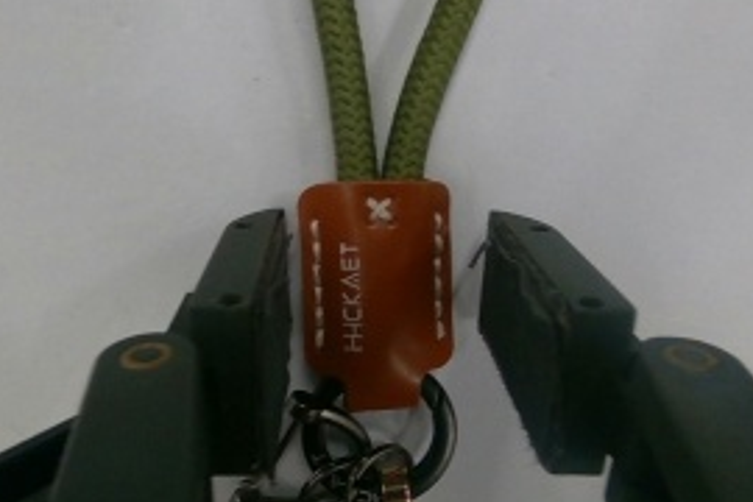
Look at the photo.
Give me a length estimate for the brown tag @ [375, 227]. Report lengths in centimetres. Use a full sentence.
The actual length of the brown tag @ [375, 227] is close to 3.5 centimeters.

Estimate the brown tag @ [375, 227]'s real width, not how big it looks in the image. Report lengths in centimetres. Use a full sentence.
The brown tag @ [375, 227] is roughly 2.2 centimeters across.

